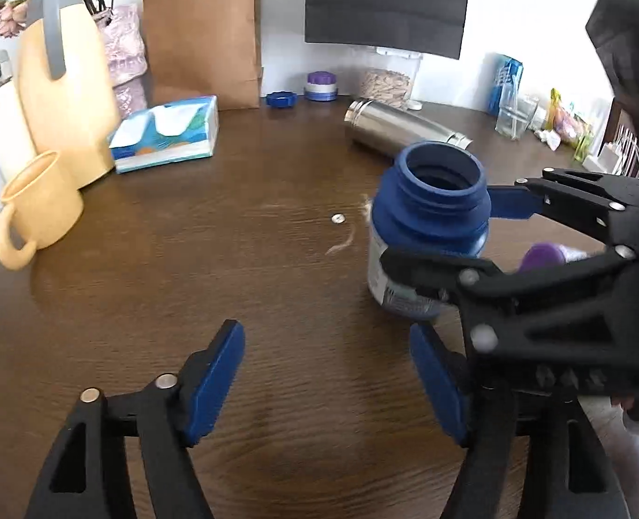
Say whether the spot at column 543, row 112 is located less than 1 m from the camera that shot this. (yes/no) Yes
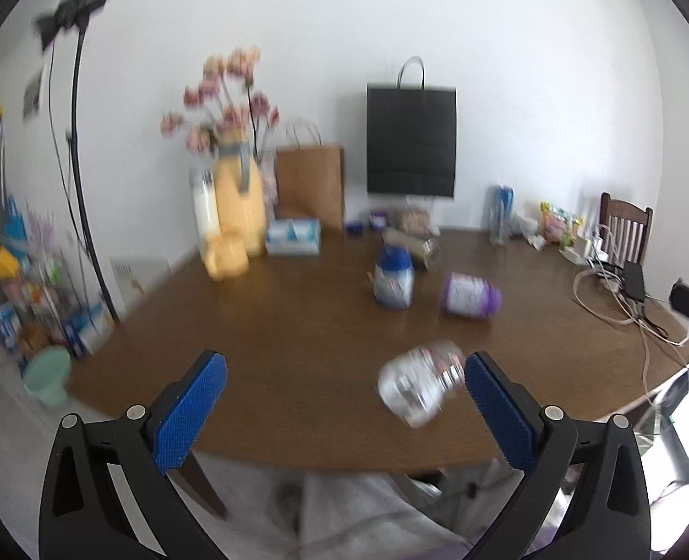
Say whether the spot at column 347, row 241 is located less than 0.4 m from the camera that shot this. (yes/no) No
